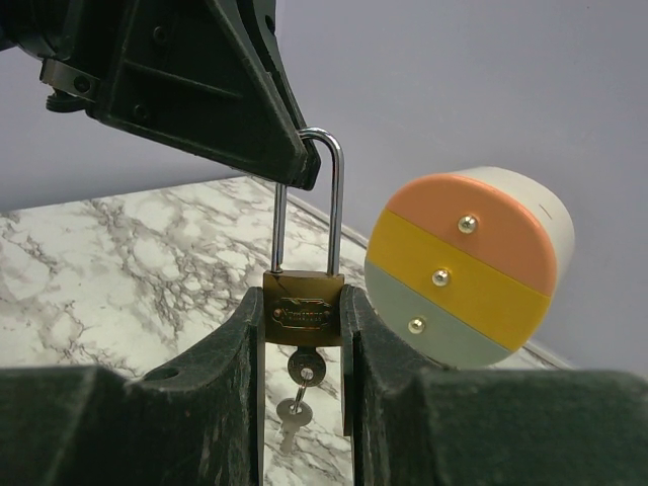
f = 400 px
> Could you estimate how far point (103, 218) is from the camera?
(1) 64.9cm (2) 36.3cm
(1) 64.9cm
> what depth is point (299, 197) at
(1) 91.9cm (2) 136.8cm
(1) 91.9cm
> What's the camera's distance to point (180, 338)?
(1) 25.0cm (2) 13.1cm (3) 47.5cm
(3) 47.5cm
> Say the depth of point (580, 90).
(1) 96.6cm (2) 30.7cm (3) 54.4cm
(3) 54.4cm
